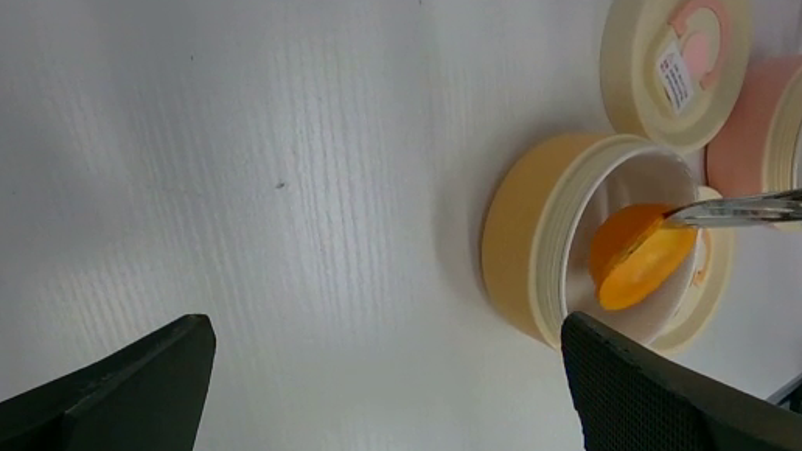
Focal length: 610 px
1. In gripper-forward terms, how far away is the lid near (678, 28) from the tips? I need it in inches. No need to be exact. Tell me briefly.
Still 9 inches.
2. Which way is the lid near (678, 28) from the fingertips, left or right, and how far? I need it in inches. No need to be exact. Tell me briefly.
Should be 6 inches to the right.
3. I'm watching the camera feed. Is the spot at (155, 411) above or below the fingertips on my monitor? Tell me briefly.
In the photo, the spot at (155, 411) is below the fingertips.
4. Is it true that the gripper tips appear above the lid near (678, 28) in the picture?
No.
